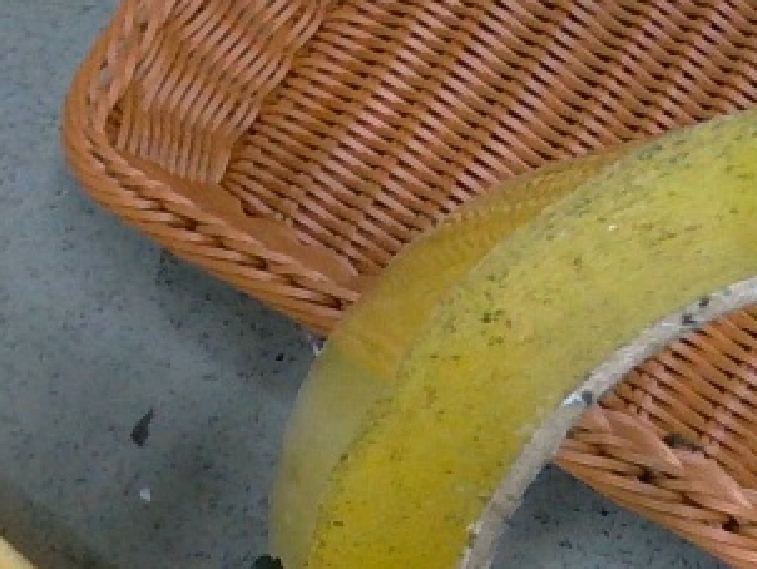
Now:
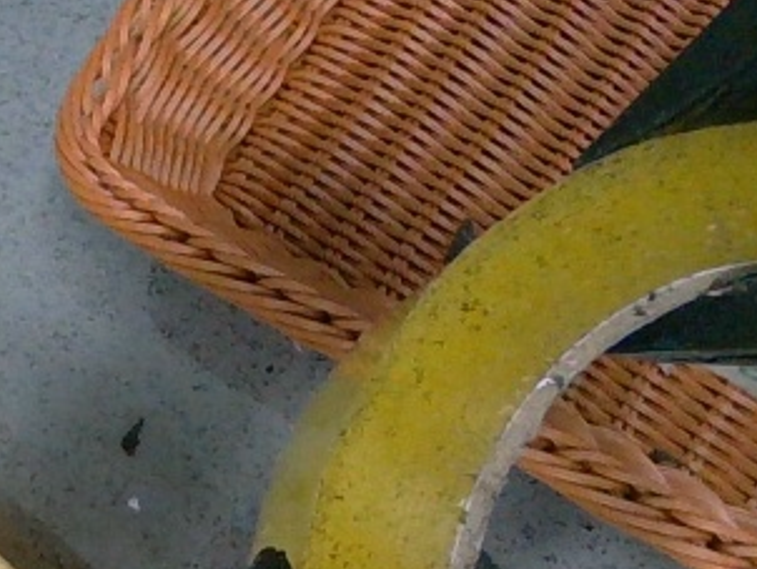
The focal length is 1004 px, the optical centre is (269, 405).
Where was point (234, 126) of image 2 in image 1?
[241, 114]
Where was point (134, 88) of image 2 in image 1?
[139, 77]
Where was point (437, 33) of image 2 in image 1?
[444, 18]
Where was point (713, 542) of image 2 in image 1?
[730, 524]
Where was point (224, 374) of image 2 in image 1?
[234, 364]
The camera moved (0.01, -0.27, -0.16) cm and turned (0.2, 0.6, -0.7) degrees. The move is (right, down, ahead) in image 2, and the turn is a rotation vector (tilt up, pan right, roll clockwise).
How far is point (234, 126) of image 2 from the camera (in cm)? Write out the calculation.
Same point in image 1: (241, 114)
Lens distortion: small
Without the rotation = (241, 114) rotated by (-0.2, -0.6, 0.7) degrees = (234, 117)
Shift in y = 117 - 126 = -9 px, too small to triangulate
Depth by eye ~ 33.9 cm
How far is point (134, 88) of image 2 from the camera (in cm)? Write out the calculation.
Same point in image 1: (139, 77)
Lens distortion: small
Without the rotation = (139, 77) rotated by (-0.2, -0.6, 0.7) degrees = (132, 79)
Shift in y = 79 - 88 = -9 px, too small to triangulate
Depth by eye ~ 30.6 cm
